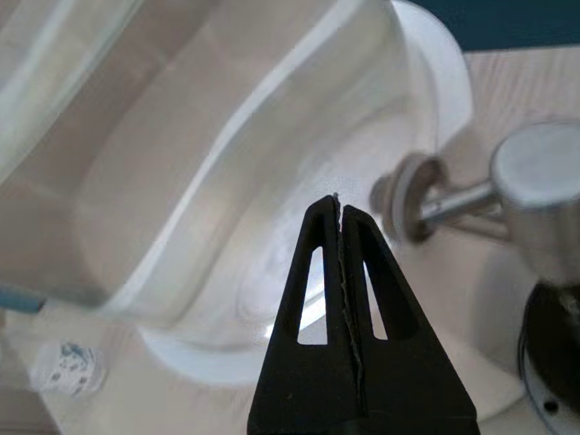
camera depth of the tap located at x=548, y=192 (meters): 0.10
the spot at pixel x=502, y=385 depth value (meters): 0.27
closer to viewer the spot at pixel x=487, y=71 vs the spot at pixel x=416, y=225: spot at pixel x=416, y=225
